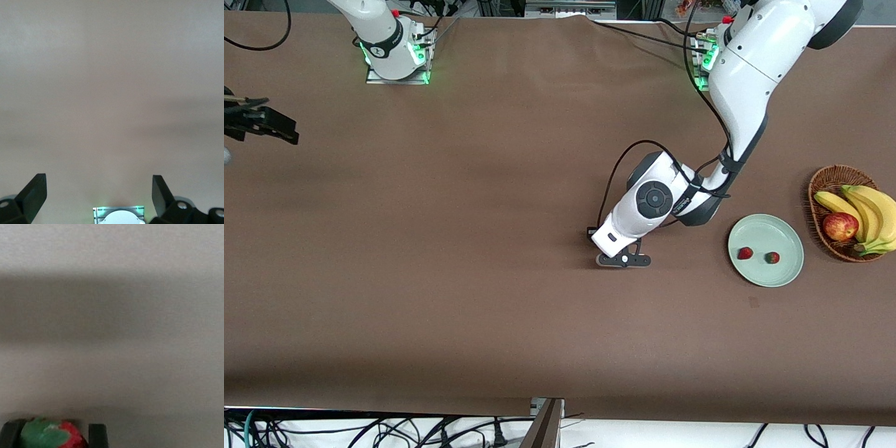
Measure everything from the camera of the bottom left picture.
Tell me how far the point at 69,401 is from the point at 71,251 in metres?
0.064

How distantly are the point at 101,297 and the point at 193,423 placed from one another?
74mm

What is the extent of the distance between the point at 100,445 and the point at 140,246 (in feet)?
0.265

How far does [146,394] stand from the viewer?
0.556 feet

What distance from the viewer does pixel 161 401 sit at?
172 mm

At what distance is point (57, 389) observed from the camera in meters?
0.159

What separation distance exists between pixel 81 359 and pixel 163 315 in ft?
0.132

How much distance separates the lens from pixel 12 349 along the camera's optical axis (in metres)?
0.150

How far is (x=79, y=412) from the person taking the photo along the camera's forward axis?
16.3 centimetres

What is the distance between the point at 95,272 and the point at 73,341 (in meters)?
0.030

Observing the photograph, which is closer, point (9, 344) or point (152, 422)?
point (9, 344)

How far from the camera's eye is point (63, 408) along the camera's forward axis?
16.1 cm

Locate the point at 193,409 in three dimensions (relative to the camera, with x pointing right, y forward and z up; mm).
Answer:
(37, 177, -33)

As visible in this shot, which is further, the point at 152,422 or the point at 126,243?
the point at 152,422

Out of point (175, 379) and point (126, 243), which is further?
point (175, 379)

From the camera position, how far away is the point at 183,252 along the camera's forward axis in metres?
0.158

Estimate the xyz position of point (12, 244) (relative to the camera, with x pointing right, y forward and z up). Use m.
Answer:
(-0.039, 0.140, 0.036)

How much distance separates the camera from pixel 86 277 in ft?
0.493

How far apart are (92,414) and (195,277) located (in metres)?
0.075

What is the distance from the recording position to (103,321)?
15.6 centimetres

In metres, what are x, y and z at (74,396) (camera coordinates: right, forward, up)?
(-0.016, 0.161, -0.026)
